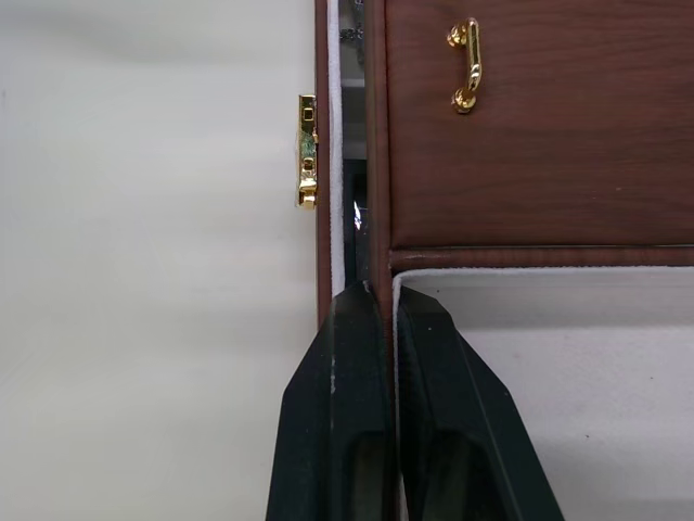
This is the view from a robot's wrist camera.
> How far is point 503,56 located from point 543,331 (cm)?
about 6.7 centimetres
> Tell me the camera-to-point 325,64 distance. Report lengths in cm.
about 11.1 centimetres
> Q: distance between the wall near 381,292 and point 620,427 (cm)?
about 7.7 centimetres
